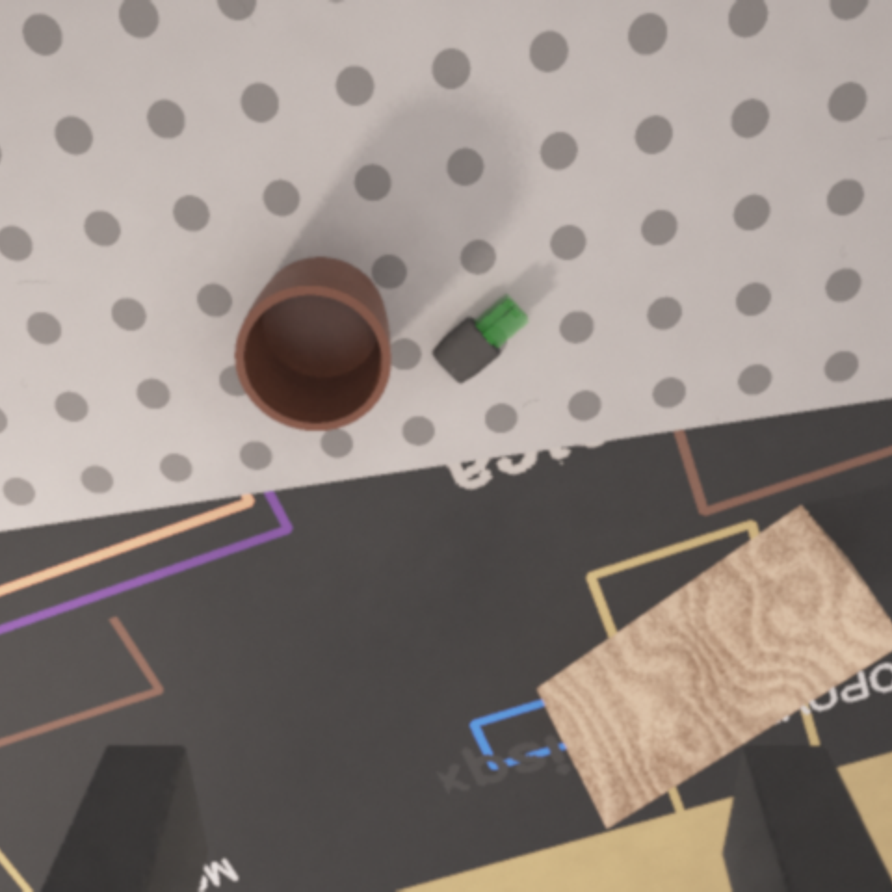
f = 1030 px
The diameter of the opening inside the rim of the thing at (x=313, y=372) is 45 millimetres.
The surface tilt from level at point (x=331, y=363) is 0 degrees.
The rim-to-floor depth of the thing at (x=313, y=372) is 35 millimetres.
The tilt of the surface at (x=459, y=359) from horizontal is 3 degrees.
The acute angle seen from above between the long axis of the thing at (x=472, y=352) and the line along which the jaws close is 41 degrees.
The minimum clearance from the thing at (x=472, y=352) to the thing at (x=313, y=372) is 17 millimetres.
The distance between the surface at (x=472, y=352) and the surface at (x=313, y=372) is 58 millimetres.
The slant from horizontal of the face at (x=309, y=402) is 87 degrees.
